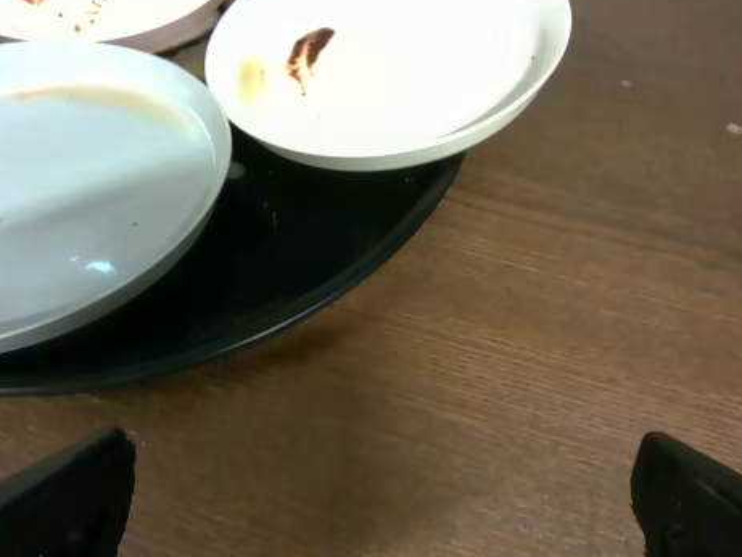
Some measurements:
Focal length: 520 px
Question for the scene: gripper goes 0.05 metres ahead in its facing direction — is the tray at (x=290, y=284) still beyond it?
Yes
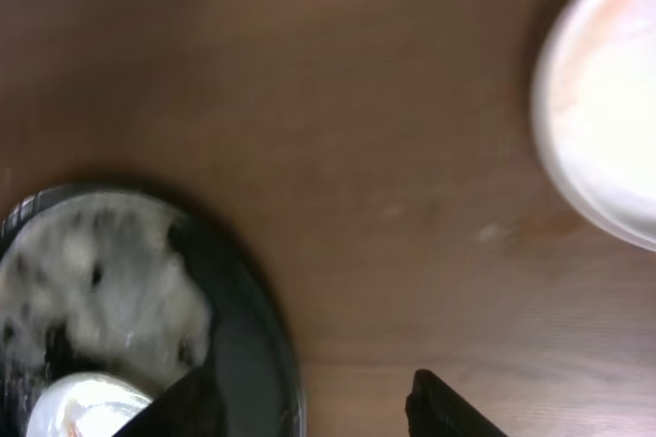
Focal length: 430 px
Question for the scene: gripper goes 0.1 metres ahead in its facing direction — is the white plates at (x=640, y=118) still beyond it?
Yes
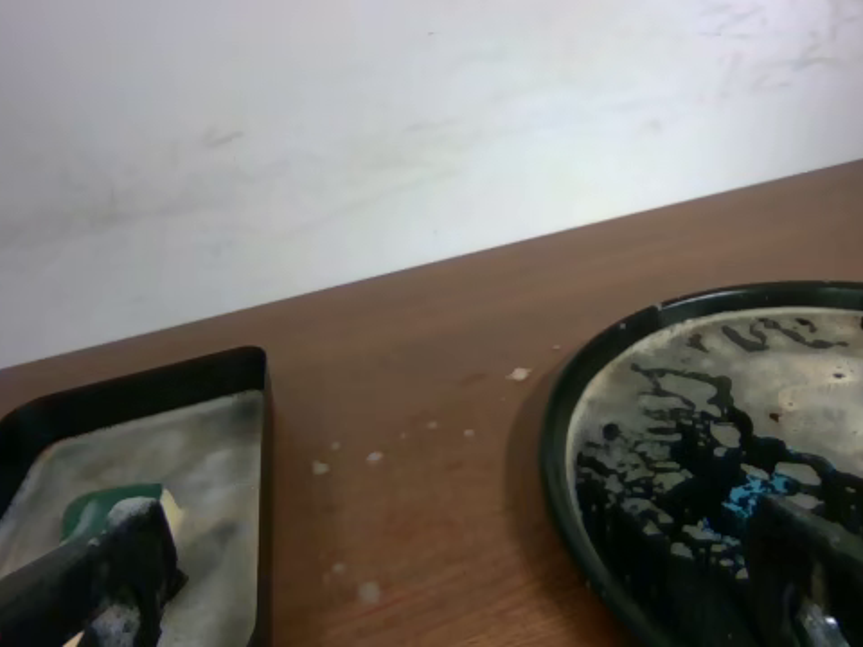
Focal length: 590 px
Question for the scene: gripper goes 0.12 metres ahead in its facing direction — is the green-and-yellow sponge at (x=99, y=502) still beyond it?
Yes
